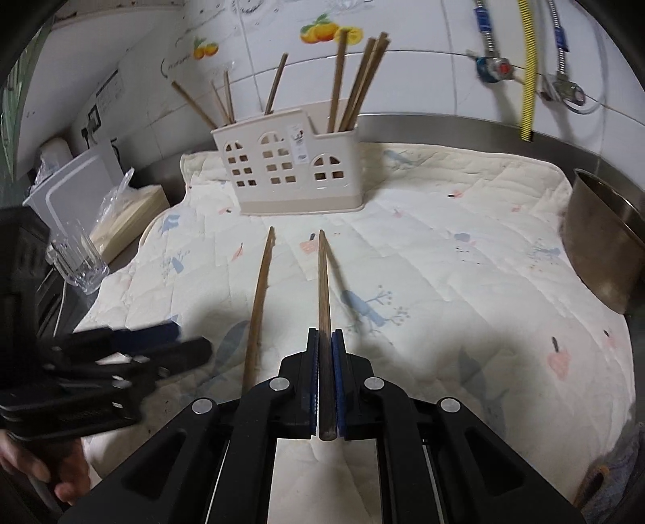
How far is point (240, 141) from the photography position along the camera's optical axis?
27.7cm

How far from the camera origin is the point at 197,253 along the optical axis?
0.311 m

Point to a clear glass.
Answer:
(79,262)

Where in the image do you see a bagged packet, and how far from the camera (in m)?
(129,214), 0.420 m

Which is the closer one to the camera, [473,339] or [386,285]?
[473,339]

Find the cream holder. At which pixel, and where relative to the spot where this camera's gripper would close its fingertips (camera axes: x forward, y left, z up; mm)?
(290, 177), offset (172, 41, 160)

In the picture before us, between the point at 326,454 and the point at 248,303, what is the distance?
15.1 cm

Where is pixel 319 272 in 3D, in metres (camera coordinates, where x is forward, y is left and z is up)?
(0.222, 0.002, 0.001)

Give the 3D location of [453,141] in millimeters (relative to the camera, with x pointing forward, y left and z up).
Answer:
(300, -199, 201)

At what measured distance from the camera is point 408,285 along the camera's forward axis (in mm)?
208

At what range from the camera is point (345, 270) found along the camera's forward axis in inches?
9.31

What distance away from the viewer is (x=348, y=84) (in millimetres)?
308

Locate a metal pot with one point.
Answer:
(601, 242)

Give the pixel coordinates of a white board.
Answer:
(73, 181)

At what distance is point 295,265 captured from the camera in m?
0.254

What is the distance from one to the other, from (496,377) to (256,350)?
7.10 inches

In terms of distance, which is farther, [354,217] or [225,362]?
[354,217]

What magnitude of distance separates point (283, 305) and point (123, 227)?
0.453 m

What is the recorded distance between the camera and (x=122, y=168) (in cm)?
46.4

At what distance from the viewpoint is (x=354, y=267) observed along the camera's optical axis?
0.780 feet

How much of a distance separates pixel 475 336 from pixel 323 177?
9.61 inches

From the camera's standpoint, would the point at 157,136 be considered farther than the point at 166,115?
Yes
